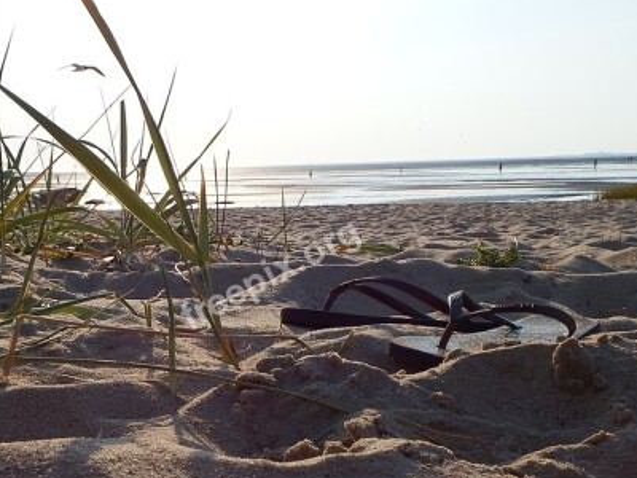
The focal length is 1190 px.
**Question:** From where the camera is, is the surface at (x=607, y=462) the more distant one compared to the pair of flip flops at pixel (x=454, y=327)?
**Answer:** No.

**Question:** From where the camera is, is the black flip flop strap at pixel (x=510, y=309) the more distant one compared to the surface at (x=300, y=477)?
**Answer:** Yes.

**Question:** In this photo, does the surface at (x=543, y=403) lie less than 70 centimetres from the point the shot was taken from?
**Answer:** No.

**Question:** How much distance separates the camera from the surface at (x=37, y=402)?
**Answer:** 968 millimetres.

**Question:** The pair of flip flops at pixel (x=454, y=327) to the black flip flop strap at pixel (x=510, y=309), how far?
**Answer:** 94 millimetres.

